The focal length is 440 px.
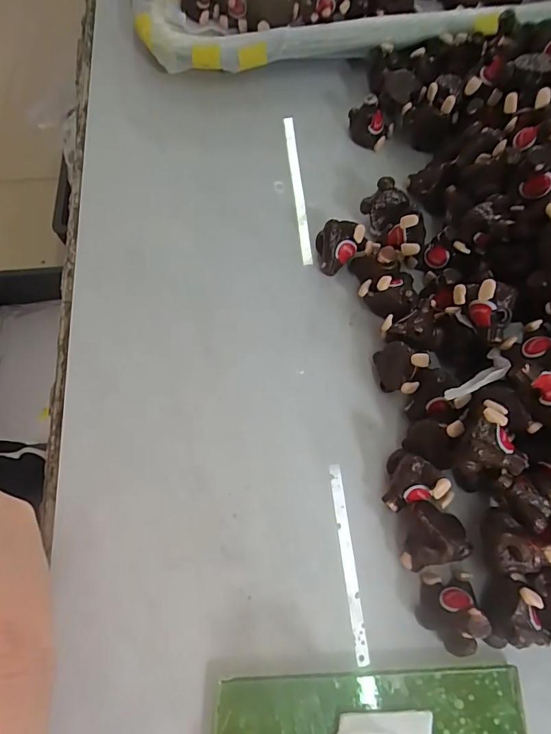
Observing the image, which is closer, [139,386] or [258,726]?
[258,726]

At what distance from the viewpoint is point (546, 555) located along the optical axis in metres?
0.147

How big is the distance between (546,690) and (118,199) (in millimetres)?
287

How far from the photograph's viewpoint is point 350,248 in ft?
0.657

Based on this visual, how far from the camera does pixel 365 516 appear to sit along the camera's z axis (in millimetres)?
172

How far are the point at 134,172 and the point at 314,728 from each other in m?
0.264

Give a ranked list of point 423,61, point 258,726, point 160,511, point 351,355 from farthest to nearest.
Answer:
point 423,61 > point 351,355 > point 160,511 > point 258,726

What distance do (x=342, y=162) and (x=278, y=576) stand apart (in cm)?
20.8

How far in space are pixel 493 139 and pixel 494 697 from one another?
8.52 inches

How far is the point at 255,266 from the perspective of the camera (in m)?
0.212

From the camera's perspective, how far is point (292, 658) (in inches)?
6.09

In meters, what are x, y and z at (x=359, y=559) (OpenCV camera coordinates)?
(0.032, 0.073, 0.166)

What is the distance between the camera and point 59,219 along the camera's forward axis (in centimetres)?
99.8

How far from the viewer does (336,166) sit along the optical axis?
239 millimetres

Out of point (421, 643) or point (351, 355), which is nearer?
point (421, 643)

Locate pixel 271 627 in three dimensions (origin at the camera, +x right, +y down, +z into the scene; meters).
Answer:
(-0.001, 0.094, 0.158)

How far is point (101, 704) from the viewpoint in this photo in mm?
147

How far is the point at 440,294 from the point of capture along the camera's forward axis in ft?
0.625

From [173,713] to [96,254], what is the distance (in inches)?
7.89

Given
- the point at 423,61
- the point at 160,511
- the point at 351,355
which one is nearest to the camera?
the point at 160,511

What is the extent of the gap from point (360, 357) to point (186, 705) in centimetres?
14.6

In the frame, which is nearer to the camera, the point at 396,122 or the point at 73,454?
the point at 73,454

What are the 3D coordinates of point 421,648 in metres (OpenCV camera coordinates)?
(0.052, 0.100, 0.156)
